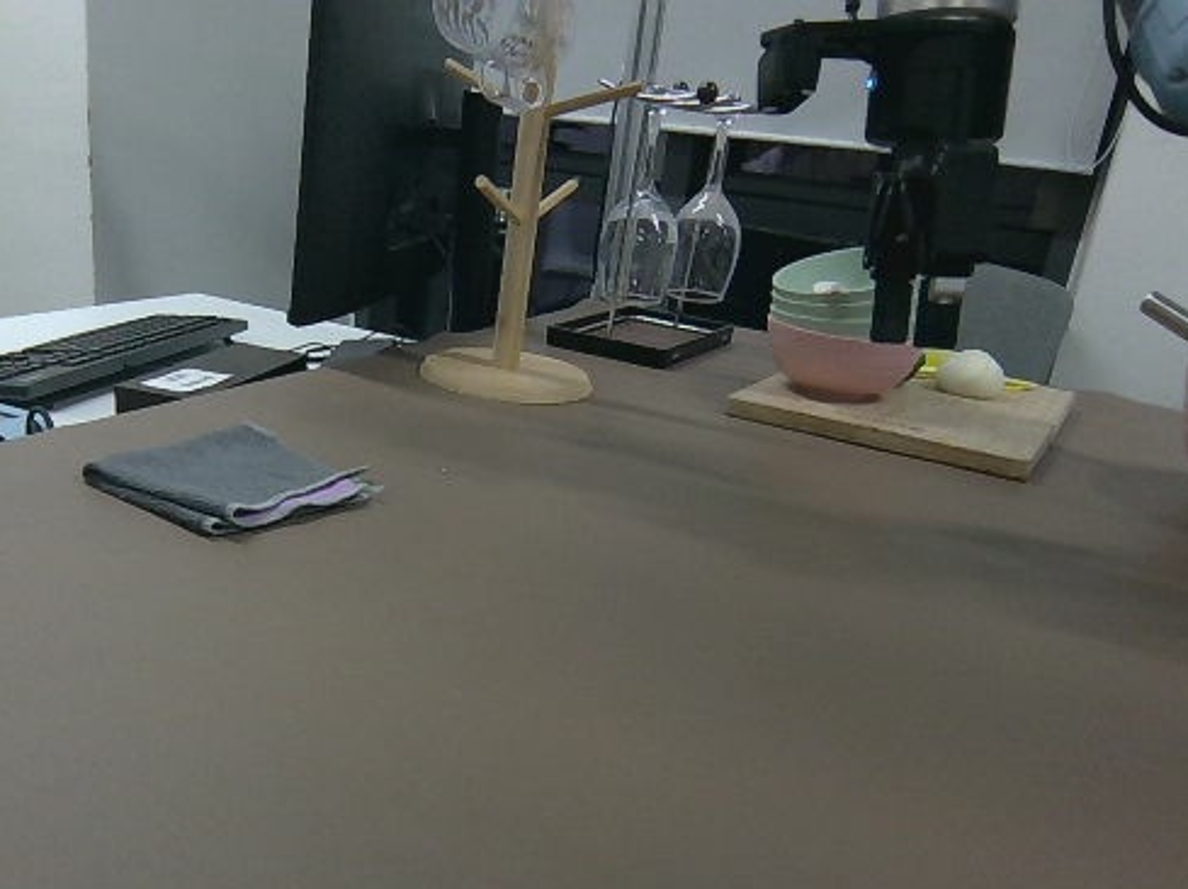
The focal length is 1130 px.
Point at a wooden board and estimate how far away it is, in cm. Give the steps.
Position in the image: (1004, 435)
Opposite edges: (761, 421), (1054, 434)
Size in pixels = √((1054 − 761)² + (434 − 421)²) = 293 px
Physical size ≈ 24.1 cm
Distance = focal length × physical size / size in pixels = 1130 × 24.1 / 293 = 92.9 cm
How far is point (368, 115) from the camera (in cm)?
99.3
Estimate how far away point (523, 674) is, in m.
0.484
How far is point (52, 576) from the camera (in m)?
0.529
